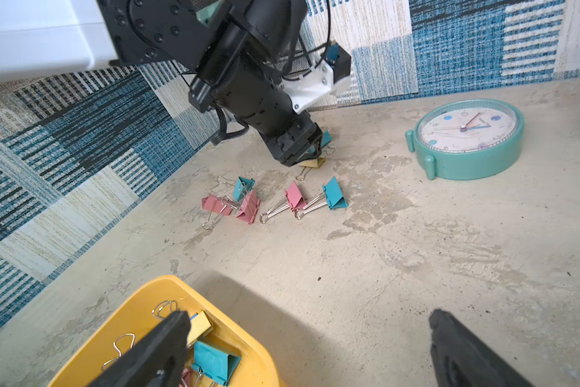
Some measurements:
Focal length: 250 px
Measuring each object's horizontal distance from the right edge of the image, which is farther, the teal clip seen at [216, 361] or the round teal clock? the teal clip
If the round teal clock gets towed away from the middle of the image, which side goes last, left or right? left
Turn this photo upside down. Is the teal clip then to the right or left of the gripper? right
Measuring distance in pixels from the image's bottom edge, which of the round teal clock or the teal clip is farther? the round teal clock
